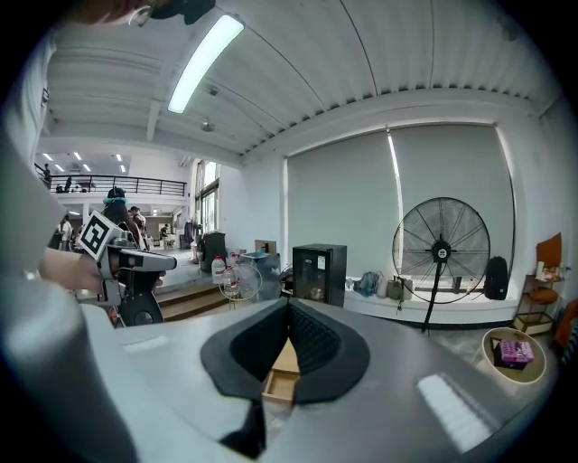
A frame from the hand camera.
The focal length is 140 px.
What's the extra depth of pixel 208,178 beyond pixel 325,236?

Around 2.94 metres.

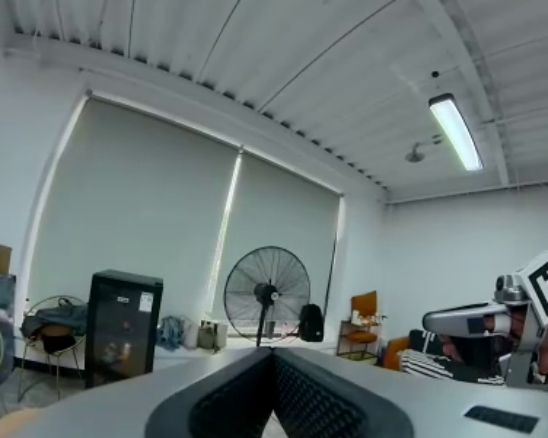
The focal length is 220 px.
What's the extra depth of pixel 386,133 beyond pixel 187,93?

Around 0.33 metres.

